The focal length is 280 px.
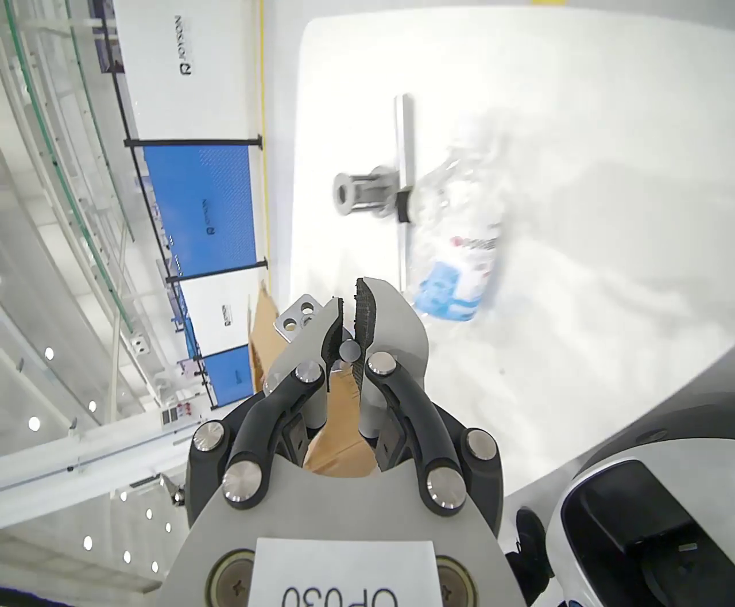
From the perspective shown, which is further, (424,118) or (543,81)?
(424,118)

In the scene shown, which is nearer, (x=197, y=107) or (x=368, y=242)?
(x=368, y=242)

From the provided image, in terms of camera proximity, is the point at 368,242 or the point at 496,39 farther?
the point at 368,242

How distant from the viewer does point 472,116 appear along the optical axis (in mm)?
220

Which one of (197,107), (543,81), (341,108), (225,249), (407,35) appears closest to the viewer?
(543,81)

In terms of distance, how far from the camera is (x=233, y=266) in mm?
3385

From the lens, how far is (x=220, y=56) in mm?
2156

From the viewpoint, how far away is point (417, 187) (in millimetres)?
271

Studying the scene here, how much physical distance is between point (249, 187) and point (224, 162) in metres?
0.336

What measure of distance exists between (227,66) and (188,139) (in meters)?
0.716

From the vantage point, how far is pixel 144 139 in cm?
224.2

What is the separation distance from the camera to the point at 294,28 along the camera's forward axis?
165.4cm

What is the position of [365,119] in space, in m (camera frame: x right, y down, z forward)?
(0.014, -0.219, 0.339)

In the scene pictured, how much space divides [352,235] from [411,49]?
0.236 m

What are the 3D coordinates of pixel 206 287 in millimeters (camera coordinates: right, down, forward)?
(-1771, -63, 3265)

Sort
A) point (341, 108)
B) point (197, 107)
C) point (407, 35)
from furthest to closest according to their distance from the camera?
point (197, 107)
point (341, 108)
point (407, 35)

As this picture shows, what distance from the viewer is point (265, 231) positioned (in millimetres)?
3329

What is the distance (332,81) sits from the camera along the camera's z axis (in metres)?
0.381

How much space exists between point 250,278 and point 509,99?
3633 millimetres

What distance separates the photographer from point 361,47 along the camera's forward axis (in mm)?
314

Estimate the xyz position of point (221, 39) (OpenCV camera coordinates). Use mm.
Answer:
(-1077, -2070, 2091)

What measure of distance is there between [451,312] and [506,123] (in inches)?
6.03

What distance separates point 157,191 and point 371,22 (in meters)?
2.988
